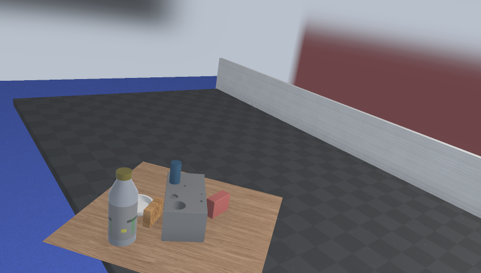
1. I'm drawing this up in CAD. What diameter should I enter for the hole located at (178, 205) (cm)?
3.2
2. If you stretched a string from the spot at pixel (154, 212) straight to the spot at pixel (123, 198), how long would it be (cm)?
12.9
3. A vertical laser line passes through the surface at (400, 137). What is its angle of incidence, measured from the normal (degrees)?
90
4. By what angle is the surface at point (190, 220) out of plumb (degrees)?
0
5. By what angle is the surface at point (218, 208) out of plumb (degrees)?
0
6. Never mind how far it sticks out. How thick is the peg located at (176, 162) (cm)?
2.5
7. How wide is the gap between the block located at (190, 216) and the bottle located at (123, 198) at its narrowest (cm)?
5.2
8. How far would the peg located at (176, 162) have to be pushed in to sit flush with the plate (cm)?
5.1
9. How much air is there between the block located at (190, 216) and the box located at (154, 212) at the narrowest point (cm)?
0.4
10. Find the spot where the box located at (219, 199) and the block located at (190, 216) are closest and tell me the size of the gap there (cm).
0.6
